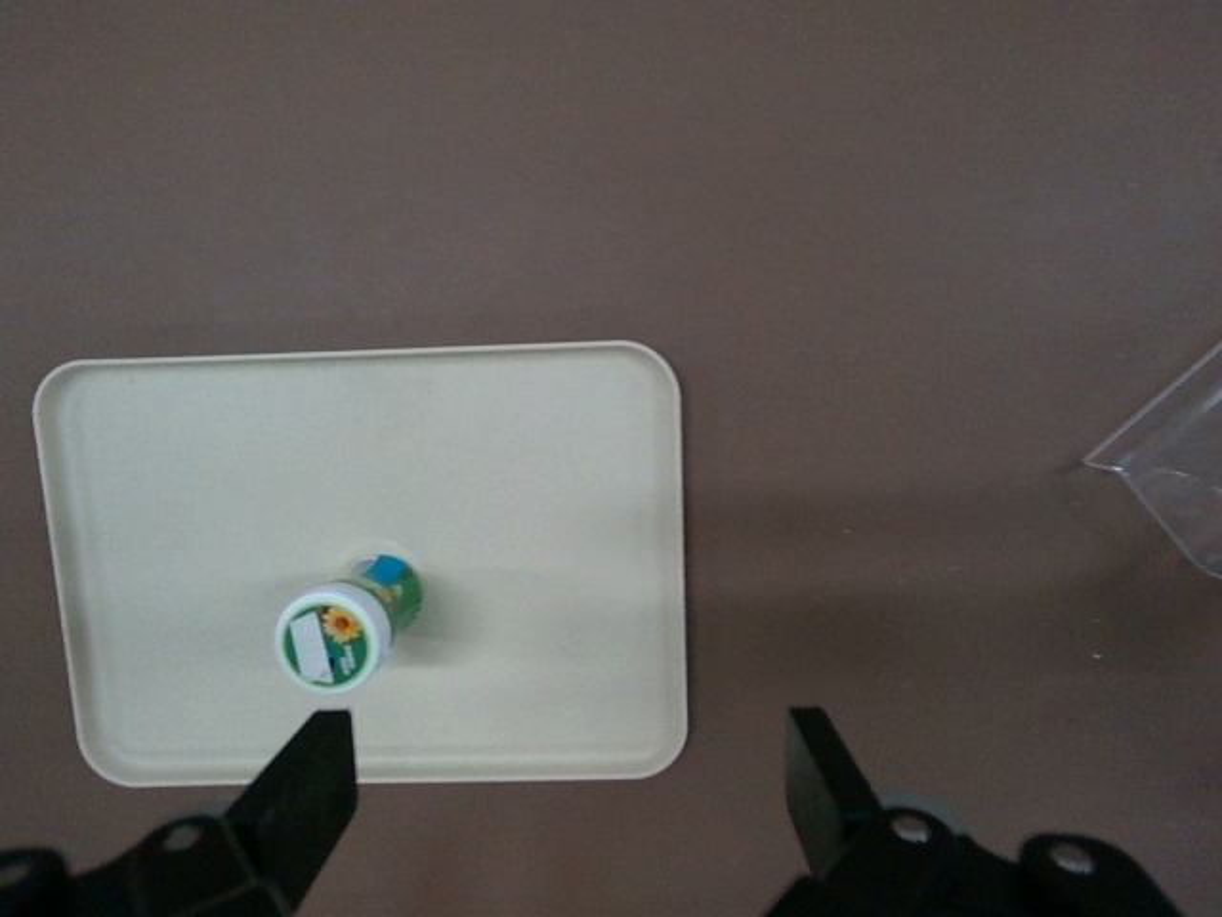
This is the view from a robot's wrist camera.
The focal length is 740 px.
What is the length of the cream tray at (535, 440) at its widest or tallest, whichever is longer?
38.9 centimetres

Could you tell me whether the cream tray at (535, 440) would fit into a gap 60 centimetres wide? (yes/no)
yes

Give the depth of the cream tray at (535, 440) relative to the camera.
43.8 centimetres

